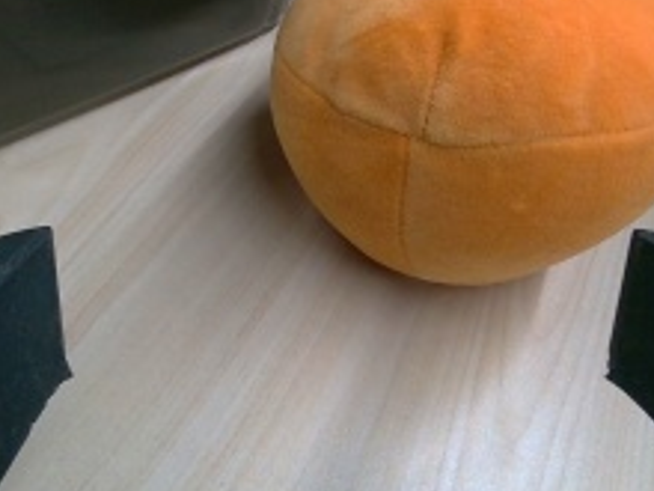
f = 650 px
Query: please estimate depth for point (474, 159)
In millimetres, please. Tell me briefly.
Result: Point (474, 159) is at a depth of 146 mm.
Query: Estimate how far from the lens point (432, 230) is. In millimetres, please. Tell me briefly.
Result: From the viewpoint of this photo, point (432, 230) is 162 mm away.
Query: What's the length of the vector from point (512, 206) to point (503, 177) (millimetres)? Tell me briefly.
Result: distance from point (512, 206) to point (503, 177) is roughly 9 mm
